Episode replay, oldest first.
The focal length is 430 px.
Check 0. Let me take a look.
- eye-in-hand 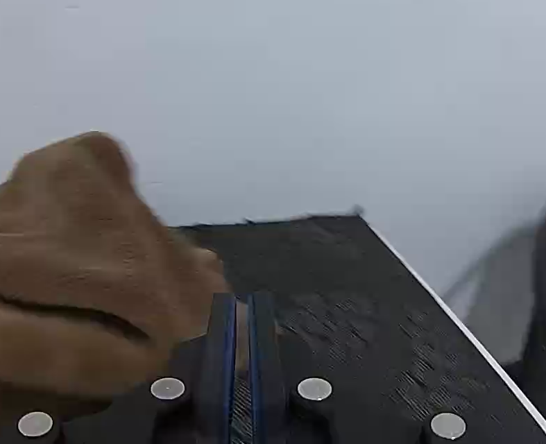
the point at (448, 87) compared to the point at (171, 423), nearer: The point at (171, 423).
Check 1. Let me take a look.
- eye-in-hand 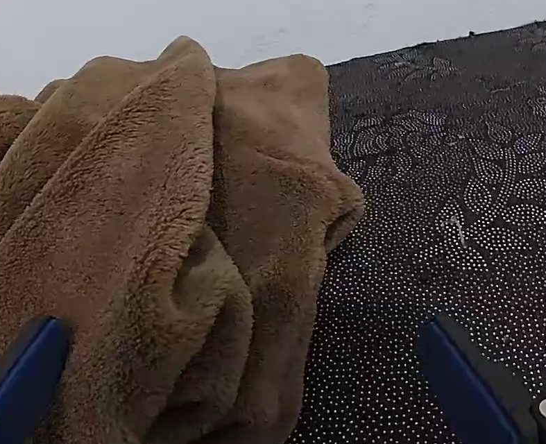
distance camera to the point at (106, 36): 51.7 cm.
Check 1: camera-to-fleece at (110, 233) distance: 10.5 cm.
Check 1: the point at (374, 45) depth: 48.7 cm.
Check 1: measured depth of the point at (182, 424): 11.2 cm.
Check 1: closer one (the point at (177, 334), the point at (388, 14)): The point at (177, 334).
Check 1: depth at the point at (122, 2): 48.5 cm.
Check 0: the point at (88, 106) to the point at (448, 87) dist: 47.0 cm.
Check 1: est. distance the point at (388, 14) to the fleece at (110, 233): 47.4 cm.
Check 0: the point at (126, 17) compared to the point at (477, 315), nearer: The point at (126, 17).
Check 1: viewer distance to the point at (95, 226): 10.6 cm.
